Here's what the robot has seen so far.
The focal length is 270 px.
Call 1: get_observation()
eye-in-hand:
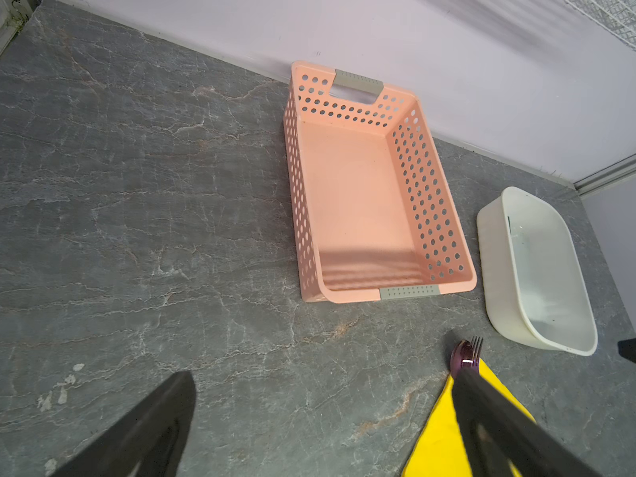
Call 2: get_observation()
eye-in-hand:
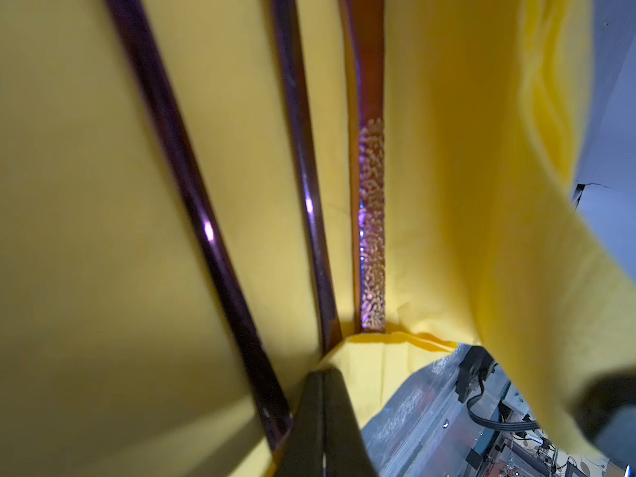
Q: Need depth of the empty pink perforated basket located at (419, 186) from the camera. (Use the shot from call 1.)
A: 0.406 metres
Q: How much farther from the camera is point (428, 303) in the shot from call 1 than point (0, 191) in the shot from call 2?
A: 0.360 metres
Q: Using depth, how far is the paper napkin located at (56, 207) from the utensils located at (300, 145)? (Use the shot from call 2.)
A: 0.041 metres
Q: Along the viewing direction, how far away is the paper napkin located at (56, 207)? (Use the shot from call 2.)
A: 0.037 metres
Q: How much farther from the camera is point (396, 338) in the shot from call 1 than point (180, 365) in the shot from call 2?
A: 0.297 metres
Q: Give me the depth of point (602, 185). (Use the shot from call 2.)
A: 0.433 metres
